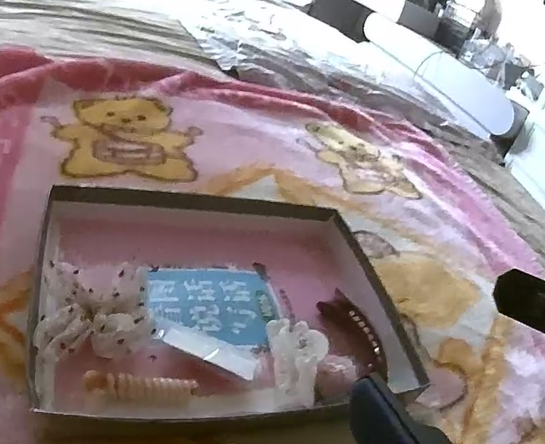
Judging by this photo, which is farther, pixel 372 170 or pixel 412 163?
pixel 412 163

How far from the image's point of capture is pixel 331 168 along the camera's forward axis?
66.1cm

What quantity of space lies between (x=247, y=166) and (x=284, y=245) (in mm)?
151

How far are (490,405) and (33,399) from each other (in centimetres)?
42.1

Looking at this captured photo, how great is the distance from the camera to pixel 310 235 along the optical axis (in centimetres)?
49.7

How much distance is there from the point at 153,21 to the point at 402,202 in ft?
2.580

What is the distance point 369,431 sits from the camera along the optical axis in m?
0.099

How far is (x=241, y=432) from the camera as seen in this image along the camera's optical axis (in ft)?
0.934

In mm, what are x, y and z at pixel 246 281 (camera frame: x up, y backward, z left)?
(-54, -403, 23)

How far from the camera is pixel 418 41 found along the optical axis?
6.934 feet

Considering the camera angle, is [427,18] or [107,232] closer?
[107,232]

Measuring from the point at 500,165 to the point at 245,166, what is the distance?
88.2cm

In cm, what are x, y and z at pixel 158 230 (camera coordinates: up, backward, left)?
(-0.8, -41.9, 10.8)

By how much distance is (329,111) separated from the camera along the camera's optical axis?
833mm

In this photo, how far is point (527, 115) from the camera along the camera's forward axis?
166.2 centimetres

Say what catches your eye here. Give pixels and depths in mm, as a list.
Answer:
- brown hair clip (353, 321): 383 mm
- dotted white bow (86, 308): 299 mm
- small packet (212, 351): 308 mm
- shallow pink-lined box (353, 246): 462 mm
- beige spiral clip (139, 388): 268 mm

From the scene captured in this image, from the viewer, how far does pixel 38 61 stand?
57.9 cm
